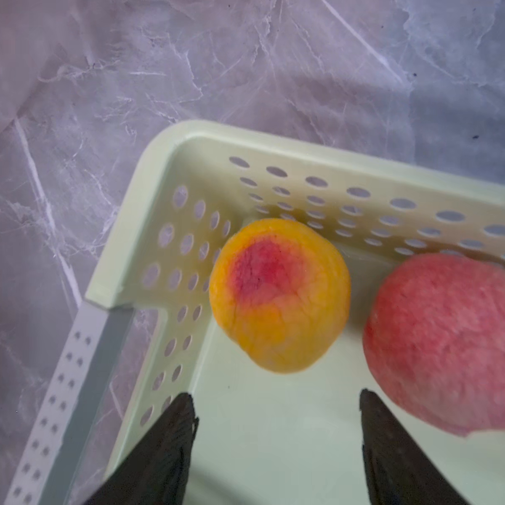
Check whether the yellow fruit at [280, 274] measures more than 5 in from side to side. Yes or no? No
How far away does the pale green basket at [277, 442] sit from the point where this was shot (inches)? 5.9 in
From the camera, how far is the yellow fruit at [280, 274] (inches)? 4.4 in
